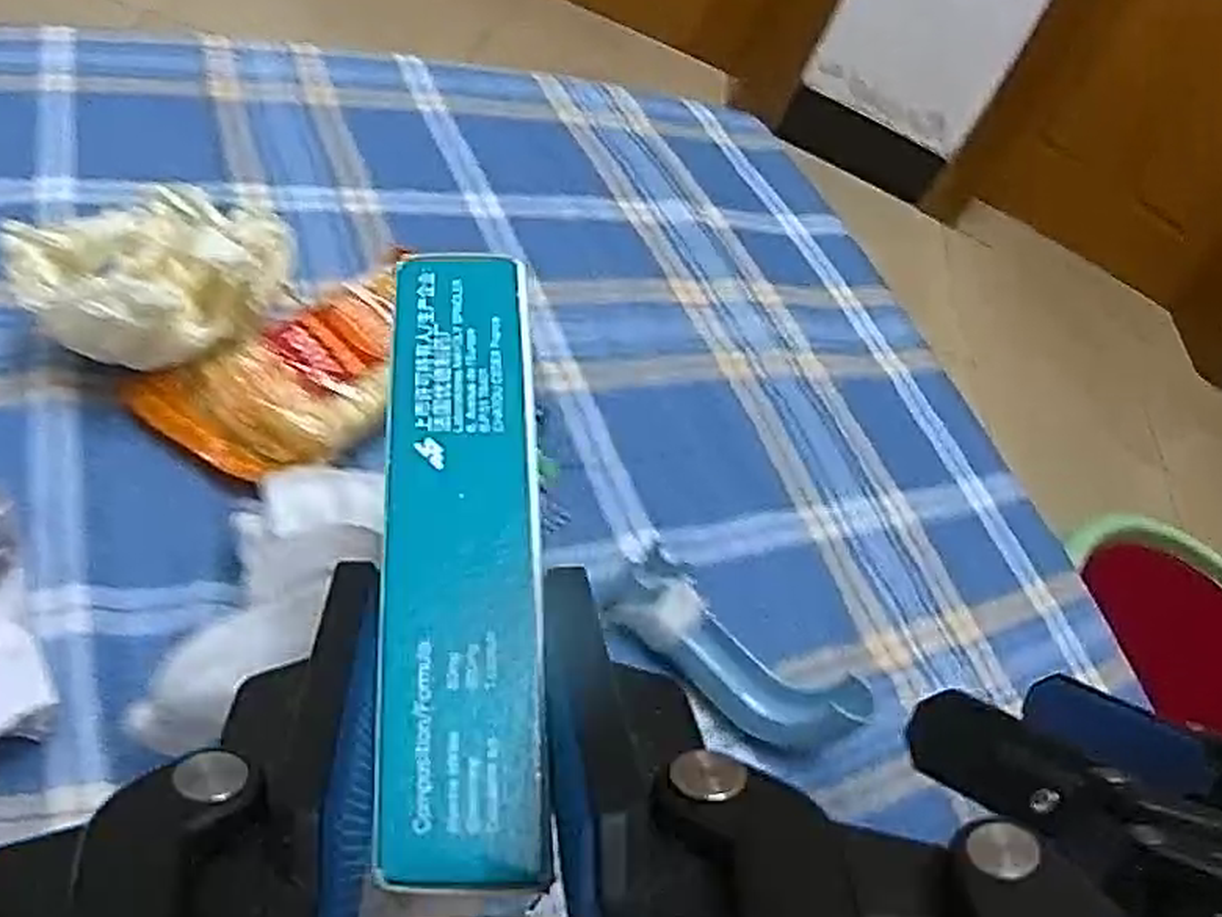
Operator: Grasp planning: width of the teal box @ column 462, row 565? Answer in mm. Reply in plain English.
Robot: The teal box @ column 462, row 565 measures 19 mm across.
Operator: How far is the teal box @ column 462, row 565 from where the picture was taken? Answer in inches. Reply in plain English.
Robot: The z-distance from the camera to the teal box @ column 462, row 565 is 4.5 in.
